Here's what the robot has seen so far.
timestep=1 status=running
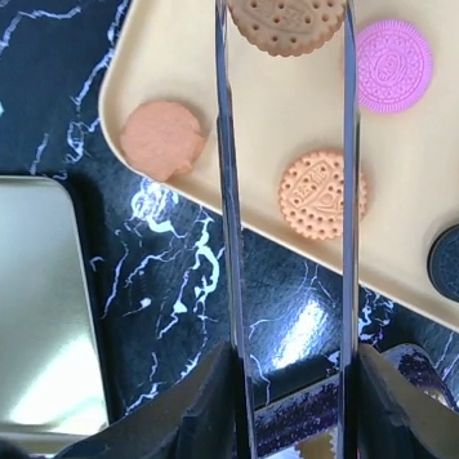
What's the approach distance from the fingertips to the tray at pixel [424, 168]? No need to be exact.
~14 cm
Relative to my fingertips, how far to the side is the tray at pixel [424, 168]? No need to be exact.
right: 7 cm
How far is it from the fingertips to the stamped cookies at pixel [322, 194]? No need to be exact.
~14 cm
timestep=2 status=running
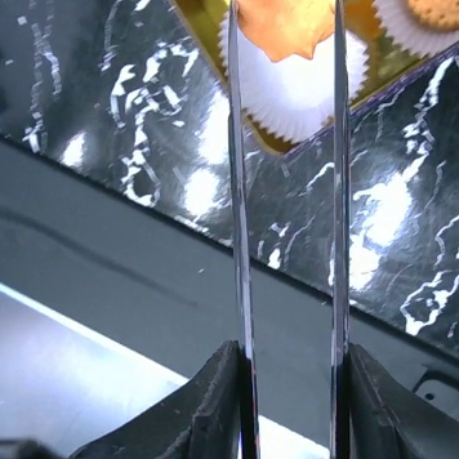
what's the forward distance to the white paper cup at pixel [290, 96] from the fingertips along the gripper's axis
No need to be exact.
~18 cm
